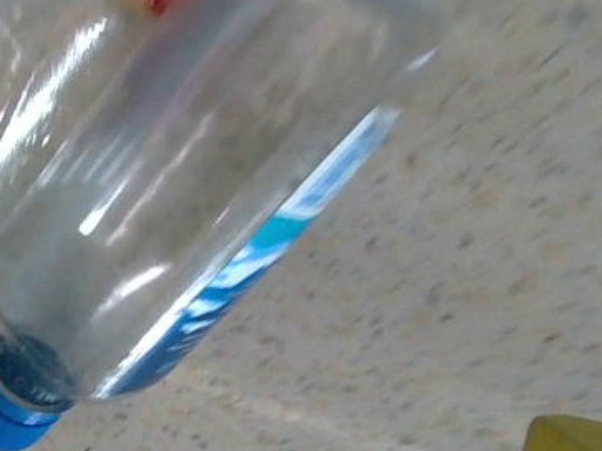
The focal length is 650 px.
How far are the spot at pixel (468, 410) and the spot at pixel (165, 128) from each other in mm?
111
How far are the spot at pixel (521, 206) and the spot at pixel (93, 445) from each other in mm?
153
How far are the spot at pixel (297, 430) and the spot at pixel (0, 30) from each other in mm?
136
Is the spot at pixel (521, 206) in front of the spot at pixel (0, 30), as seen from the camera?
No.
